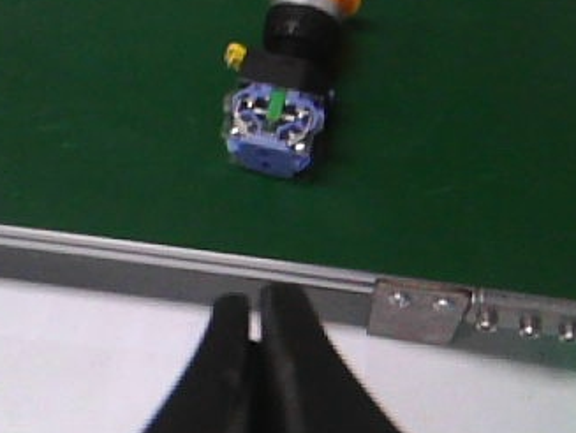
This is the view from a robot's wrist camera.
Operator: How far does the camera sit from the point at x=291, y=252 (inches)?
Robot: 12.5
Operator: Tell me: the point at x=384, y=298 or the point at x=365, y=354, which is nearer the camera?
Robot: point at x=384, y=298
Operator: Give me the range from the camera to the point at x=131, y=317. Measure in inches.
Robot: 15.0
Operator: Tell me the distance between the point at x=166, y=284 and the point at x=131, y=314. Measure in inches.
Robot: 1.5
